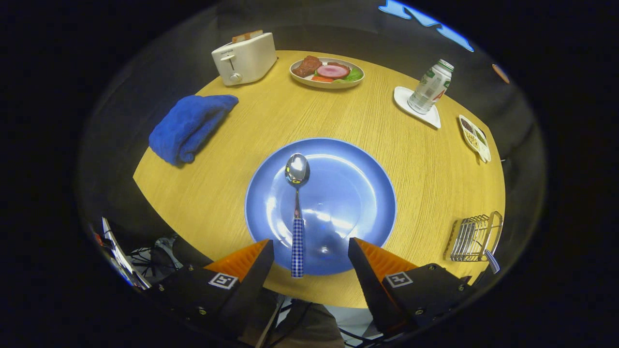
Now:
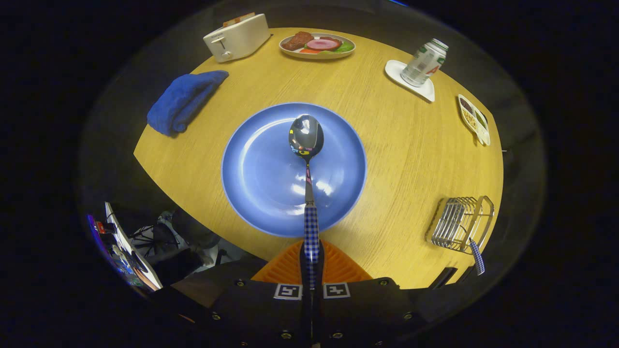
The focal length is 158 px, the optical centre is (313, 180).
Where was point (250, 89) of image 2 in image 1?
[264, 120]
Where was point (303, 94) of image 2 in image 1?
[322, 129]
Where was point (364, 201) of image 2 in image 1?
[391, 235]
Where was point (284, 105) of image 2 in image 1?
[304, 141]
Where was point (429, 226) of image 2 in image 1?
[447, 247]
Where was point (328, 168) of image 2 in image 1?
[356, 206]
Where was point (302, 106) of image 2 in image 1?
[322, 142]
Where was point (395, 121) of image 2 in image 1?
[410, 153]
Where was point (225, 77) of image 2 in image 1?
[234, 103]
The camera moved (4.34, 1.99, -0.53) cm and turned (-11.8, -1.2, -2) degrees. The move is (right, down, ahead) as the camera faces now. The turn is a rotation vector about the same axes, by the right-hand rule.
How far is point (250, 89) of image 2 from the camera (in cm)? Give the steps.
Match in image 1: (264, 120)
Lens distortion: too large to triangulate
Estimated depth ~ 25.4 cm
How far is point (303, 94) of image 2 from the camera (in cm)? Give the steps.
Match in image 1: (322, 129)
Lens distortion: too large to triangulate
Estimated depth ~ 25.0 cm
